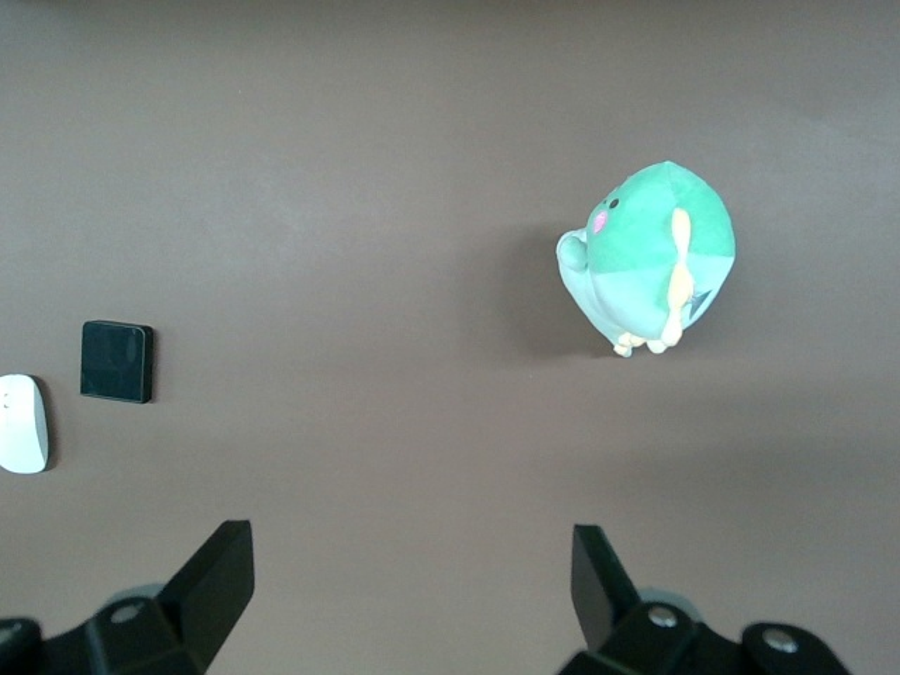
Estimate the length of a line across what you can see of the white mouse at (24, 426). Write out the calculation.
Actual size ≈ 11.3 cm
Endpoints: (24, 376), (24, 473)
Size in pixels = 473 − 376 = 97 px
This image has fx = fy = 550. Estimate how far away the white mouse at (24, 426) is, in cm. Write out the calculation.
Distance = focal length × actual size ÷ size in pixels = 550 × 11.3 ÷ 97 = 64.1 cm
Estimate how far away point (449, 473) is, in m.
0.58
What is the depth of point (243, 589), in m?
0.14
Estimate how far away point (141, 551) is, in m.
0.62
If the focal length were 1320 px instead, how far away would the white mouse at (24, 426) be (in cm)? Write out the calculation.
Distance = focal length × actual size ÷ size in pixels = 1320 × 11.3 ÷ 97 = 153.8 cm
